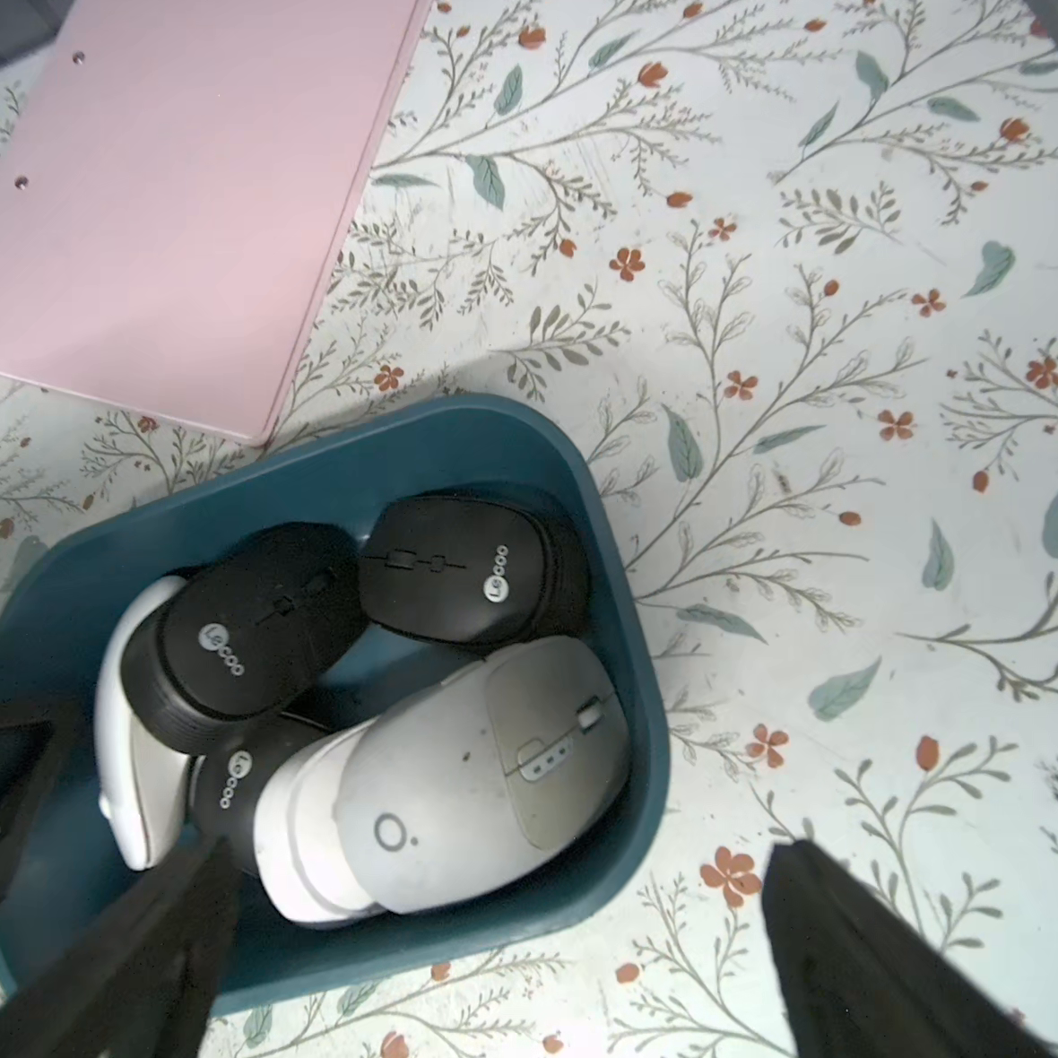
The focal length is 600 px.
<question>Tell me how far into the scene the black mouse at (x=473, y=573) sits, measured from the camera. Give it in centimeters.</question>
<answer>22.6</answer>
<question>What depth would a depth sensor at the camera report for the pink folder? Give it in centimeters.</question>
<answer>34.5</answer>
<question>What's your best estimate of how long the black mouse at (x=473, y=573) is? Give it in centimeters.</question>
<answer>9.2</answer>
